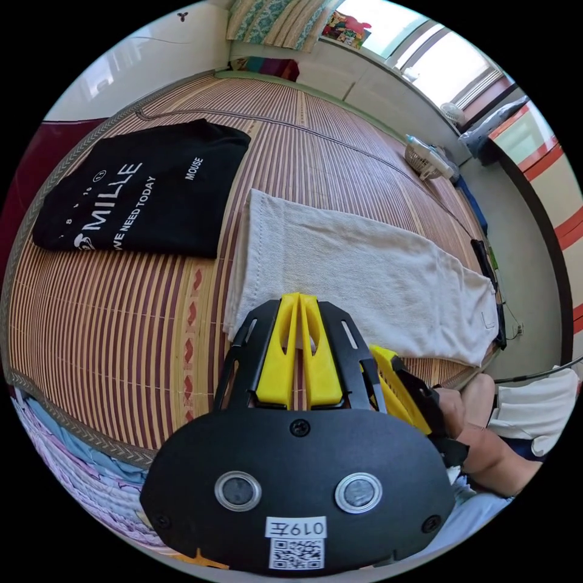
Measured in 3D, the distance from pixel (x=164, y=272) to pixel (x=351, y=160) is 52.3 cm.
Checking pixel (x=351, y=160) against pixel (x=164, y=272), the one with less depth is pixel (x=164, y=272).
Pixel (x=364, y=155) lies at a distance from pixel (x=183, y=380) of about 71.3 cm.
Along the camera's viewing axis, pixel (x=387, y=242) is 27.1 cm out.
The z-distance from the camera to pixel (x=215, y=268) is 19.2 cm.
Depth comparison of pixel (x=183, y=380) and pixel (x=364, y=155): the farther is pixel (x=364, y=155).
